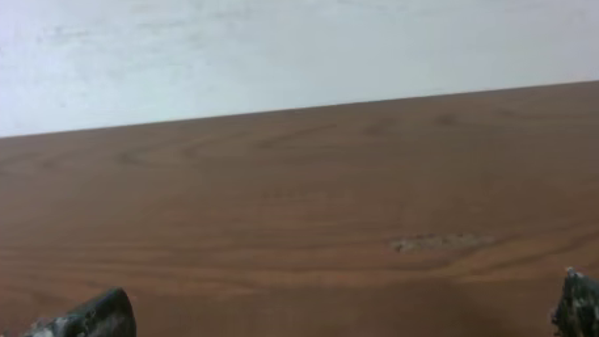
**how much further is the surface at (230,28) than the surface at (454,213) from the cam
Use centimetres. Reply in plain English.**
Roughly 18.9 cm farther from the camera.

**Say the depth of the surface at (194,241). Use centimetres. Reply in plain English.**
Somewhere near 39.7 cm.

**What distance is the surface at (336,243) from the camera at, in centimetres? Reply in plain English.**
Close to 36.2 cm.

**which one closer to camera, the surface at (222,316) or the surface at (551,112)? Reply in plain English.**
The surface at (222,316), it seems.

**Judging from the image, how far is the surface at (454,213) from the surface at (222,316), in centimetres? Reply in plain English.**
It comes to 21.3 cm.

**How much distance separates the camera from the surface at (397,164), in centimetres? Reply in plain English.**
About 45.3 cm.

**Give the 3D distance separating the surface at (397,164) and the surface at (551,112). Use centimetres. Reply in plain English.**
About 21.5 cm.

